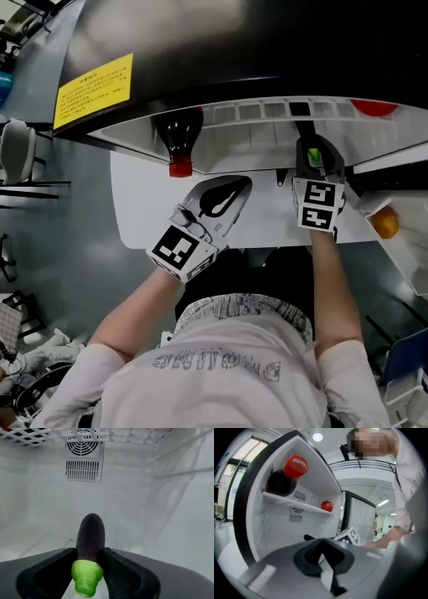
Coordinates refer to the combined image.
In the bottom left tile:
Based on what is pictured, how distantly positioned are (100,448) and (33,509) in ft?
0.887

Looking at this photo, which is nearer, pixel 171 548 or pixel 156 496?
pixel 171 548

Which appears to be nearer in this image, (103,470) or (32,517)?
(103,470)

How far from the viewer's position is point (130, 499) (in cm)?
23.4

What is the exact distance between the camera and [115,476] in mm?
223

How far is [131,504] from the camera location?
0.237 meters

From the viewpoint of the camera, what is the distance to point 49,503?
0.247 metres

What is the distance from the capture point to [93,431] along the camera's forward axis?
140 millimetres

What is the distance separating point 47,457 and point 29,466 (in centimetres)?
6.9

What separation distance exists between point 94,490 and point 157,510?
148 mm

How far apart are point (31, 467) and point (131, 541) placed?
36.2 cm

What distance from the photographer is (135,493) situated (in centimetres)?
23.0

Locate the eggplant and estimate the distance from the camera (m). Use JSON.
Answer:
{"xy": [90, 528], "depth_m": 0.125}

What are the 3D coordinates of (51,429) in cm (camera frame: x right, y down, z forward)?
(-9.7, -15.4, 12.0)

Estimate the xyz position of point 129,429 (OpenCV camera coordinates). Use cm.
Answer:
(4.3, -13.5, 12.6)

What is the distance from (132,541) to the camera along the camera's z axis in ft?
0.840

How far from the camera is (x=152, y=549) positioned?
0.585ft

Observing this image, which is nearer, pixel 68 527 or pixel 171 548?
pixel 171 548
